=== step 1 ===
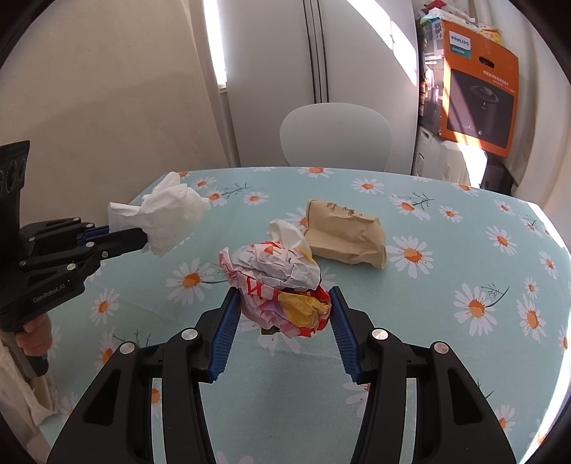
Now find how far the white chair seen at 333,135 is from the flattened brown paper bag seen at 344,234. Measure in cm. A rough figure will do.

approximately 61cm

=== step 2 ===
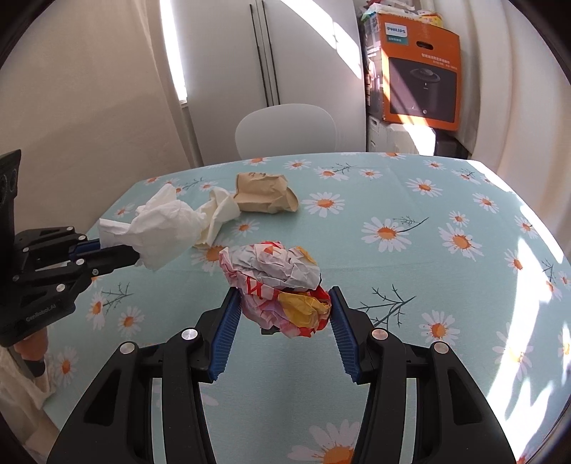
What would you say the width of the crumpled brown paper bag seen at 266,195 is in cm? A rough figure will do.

approximately 5cm

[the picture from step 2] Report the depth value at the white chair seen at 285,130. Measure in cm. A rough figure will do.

approximately 78cm

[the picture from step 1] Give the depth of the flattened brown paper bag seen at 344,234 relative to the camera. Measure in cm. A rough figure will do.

approximately 20cm

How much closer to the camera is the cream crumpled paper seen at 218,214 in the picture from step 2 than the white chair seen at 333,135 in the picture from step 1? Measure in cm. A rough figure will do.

43cm

